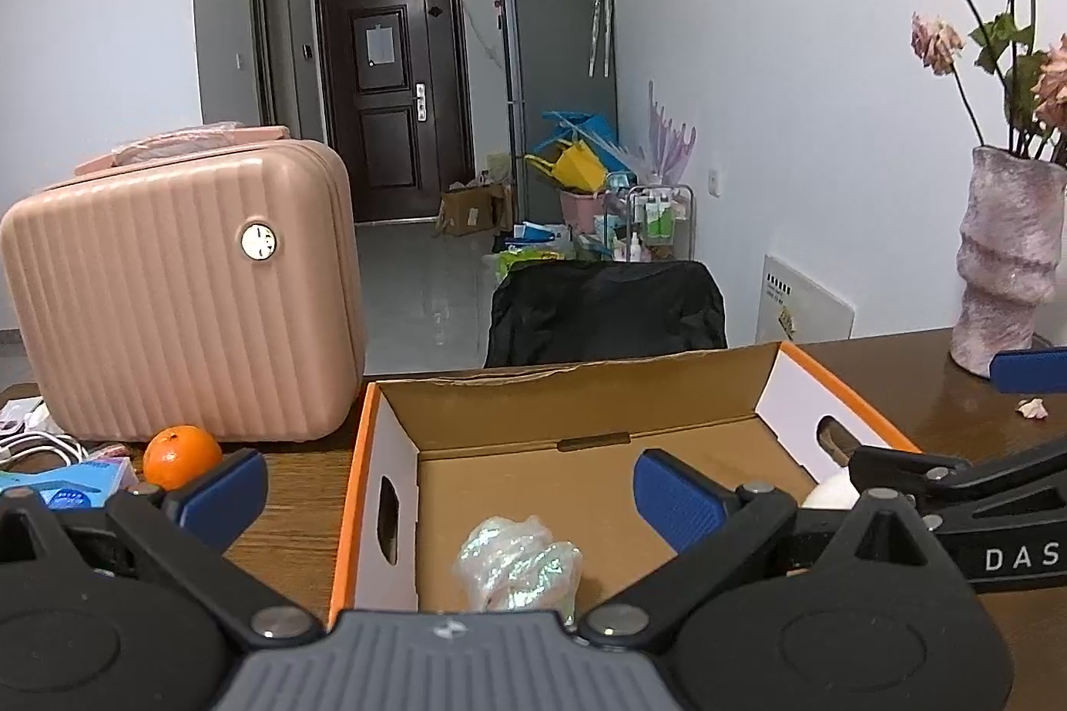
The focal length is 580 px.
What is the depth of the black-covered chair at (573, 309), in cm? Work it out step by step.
True size ~ 48.6 cm
Edges: (490, 316), (722, 298)
Size in the image = sqrt((722 - 490)**2 + (316 - 298)**2) = 233 px
Distance = focal length * true size / size in the image = 580 * 48.6 / 233 = 121.0 cm
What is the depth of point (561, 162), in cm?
252.0
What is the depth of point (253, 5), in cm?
297.2
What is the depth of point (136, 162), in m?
0.432
